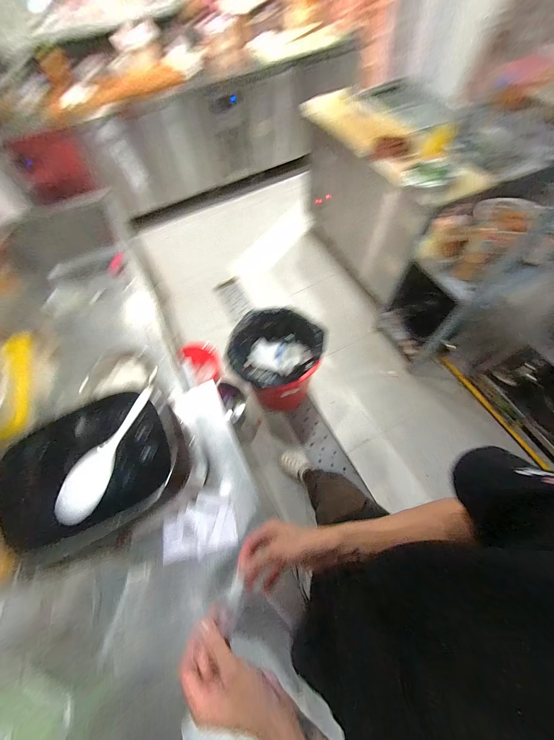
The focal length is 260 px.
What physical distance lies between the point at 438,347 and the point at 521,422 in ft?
1.800

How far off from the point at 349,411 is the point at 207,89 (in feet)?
8.189

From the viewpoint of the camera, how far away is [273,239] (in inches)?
80.59

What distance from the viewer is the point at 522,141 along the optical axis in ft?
3.338

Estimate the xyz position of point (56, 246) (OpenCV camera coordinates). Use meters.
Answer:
(-1.191, -0.665, 1.406)

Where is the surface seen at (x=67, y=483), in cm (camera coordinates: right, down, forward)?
(-35.9, 19.5, 44.7)

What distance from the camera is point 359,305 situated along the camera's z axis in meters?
1.873

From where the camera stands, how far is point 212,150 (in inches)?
87.95

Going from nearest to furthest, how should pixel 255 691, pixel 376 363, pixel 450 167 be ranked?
pixel 255 691 < pixel 450 167 < pixel 376 363

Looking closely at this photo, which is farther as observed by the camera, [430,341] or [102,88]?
[102,88]

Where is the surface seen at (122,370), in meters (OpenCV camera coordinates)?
(-0.490, 0.002, 0.825)

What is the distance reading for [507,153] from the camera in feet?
3.638

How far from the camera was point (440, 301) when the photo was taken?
4.450 ft

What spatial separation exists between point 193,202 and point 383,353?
82.91 inches

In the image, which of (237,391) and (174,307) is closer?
(237,391)

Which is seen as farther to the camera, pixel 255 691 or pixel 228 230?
pixel 228 230

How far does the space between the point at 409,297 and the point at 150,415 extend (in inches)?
58.27

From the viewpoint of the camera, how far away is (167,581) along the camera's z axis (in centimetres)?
62.5

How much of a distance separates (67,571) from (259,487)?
0.888 m

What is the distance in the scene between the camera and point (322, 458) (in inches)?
57.37

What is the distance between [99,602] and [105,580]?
3.8 cm

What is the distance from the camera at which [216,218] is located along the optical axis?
194.8 cm

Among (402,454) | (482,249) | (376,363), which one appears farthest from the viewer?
(376,363)
